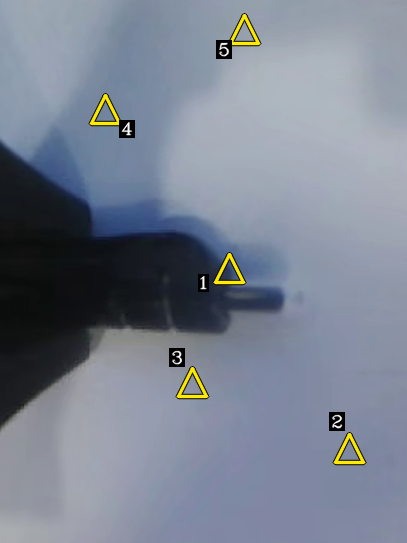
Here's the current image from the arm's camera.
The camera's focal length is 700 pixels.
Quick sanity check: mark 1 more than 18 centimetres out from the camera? Nope.
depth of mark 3 Roughly 11.5 centimetres.
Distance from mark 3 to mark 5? Roughly 5.7 centimetres.
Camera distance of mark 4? Roughly 11.8 centimetres.
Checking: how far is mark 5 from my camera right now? Roughly 11.1 centimetres.
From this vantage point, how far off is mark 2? Roughly 10.8 centimetres.
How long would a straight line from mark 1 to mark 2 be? Roughly 3.4 centimetres.
